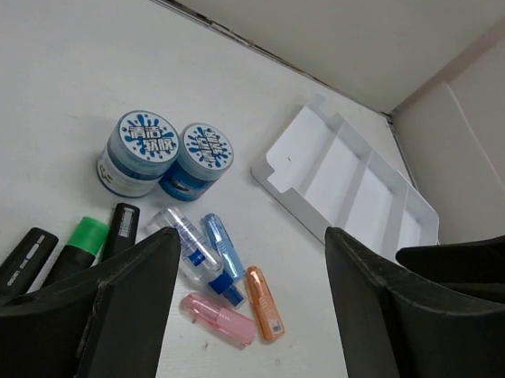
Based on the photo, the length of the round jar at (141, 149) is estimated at 9.1 cm.
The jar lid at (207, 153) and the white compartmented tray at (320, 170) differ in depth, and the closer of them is the jar lid.
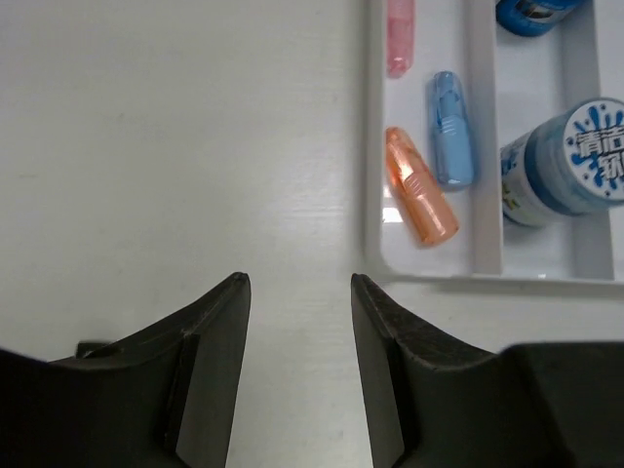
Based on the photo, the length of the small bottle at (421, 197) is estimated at 7.8 cm.
